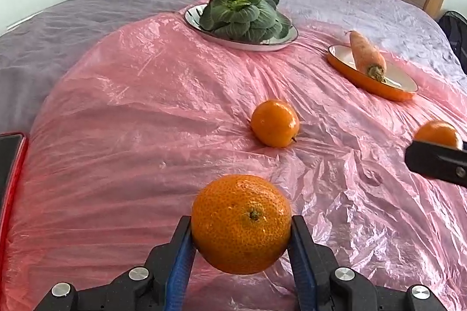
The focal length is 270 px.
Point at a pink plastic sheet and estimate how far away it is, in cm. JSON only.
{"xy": [147, 120], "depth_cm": 19.4}
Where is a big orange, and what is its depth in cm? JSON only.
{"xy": [241, 216], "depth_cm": 9.7}
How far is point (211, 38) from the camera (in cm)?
34.3
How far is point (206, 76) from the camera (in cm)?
24.5
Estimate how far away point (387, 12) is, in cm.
97.8
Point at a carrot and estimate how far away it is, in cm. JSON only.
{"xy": [369, 61], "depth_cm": 34.9}
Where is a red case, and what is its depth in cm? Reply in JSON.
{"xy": [14, 171], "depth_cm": 14.9}
